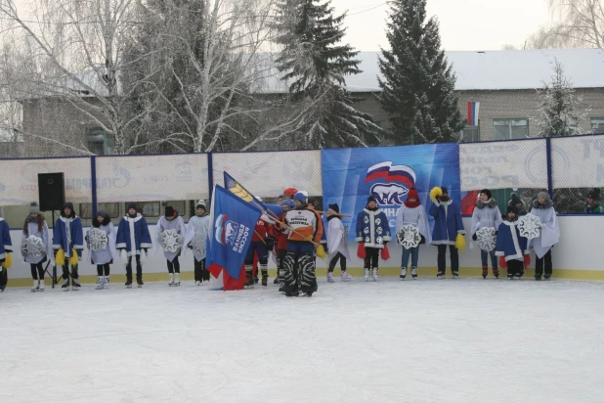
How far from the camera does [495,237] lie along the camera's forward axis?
1478cm

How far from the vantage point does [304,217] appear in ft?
42.0

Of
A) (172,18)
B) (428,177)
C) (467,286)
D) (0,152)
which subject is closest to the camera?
(467,286)

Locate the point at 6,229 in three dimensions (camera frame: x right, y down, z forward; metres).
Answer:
(-5.26, 0.50, 14.91)

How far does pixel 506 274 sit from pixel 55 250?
8.21 m

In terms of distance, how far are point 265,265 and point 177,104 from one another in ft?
50.7

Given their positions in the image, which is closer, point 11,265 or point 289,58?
point 11,265

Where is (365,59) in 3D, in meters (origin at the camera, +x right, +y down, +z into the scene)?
(3.30, -7.45, 43.88)

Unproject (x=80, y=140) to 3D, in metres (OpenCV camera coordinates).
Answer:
(-7.30, -2.01, 27.61)

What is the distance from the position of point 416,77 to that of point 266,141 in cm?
963

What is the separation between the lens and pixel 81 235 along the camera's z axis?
49.8ft

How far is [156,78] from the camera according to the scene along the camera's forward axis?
27578 millimetres

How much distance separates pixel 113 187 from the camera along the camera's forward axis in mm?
16609

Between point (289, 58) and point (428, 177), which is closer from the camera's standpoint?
point (428, 177)

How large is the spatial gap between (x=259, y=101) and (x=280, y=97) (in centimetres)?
229

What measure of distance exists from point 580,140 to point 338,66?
20.3 meters

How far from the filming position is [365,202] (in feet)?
53.9

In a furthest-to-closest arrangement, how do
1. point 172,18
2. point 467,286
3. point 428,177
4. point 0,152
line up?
point 0,152 → point 172,18 → point 428,177 → point 467,286

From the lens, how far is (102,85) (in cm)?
2692

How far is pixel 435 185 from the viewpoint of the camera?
16.1 m

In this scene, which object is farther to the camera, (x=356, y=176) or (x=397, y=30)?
(x=397, y=30)

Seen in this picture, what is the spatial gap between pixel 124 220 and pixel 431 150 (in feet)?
19.6

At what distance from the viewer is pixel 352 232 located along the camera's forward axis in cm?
1628
